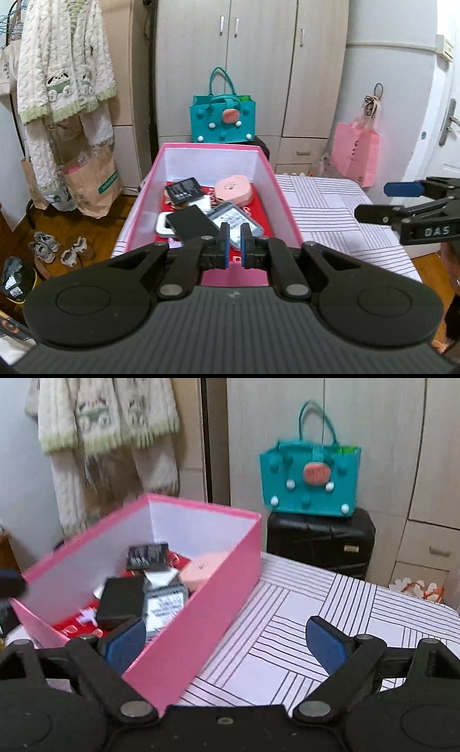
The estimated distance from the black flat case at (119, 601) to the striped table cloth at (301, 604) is 244 millimetres.
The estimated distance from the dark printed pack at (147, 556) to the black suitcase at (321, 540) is 612 millimetres.
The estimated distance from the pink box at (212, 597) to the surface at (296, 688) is 135 millimetres.
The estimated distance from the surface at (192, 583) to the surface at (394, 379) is 891 millimetres.
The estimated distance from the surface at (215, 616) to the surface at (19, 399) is 1441 millimetres.
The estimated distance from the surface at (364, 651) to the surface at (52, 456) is 1079 millimetres.
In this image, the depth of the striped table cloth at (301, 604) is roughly 414 millimetres.
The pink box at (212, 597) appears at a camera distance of 306 millimetres.
